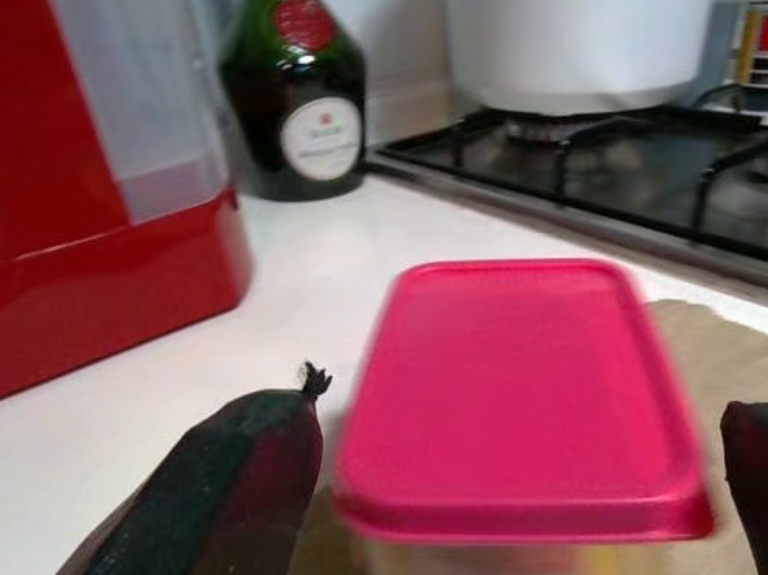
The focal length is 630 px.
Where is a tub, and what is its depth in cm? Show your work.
Position in the image: (523, 499)
Edges: (331, 485), (706, 485)
Span in pixels = 706 − 331 = 375 px
Physical span ≈ 6.3 cm
Depth = focal length × physical span ÷ span in pixels = 630 × 6.3 ÷ 375 = 10.6 cm
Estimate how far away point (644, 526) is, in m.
0.099
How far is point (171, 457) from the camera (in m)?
0.071
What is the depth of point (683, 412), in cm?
11.7
